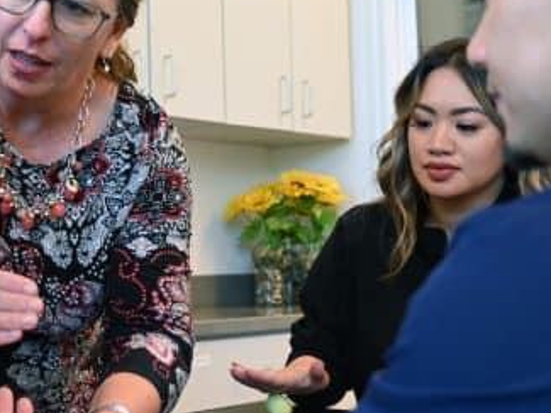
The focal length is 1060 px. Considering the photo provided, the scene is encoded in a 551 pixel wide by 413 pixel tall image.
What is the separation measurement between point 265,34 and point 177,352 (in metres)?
2.32

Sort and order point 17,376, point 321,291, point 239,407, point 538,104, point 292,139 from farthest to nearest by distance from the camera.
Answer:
point 292,139 → point 321,291 → point 239,407 → point 17,376 → point 538,104

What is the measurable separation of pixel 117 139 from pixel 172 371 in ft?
1.08

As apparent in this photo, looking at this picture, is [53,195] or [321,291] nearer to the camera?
[53,195]

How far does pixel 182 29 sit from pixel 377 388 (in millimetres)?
2655

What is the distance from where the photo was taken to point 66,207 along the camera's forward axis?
1.38 metres

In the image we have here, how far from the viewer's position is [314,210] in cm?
360

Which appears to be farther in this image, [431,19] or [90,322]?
[431,19]

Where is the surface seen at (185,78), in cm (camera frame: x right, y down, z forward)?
(-27, -39, 320)

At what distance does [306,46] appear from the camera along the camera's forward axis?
12.2 feet

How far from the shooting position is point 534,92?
77 cm

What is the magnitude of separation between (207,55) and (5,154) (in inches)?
78.3

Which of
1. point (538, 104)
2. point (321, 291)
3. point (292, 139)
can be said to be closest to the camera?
point (538, 104)

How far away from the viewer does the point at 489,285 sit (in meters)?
0.61

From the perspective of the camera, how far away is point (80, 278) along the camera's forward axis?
138 cm

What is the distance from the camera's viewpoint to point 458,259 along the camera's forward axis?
0.65m

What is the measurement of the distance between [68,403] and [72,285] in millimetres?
173

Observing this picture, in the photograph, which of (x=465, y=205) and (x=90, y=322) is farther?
(x=465, y=205)

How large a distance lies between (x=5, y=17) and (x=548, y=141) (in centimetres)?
75

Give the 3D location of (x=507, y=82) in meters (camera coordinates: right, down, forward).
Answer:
(0.17, -0.09, 0.80)

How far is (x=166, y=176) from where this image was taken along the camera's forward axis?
1.45 m

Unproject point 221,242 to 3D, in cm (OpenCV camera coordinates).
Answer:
(-19, 13, 376)

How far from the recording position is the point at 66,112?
1.42 m
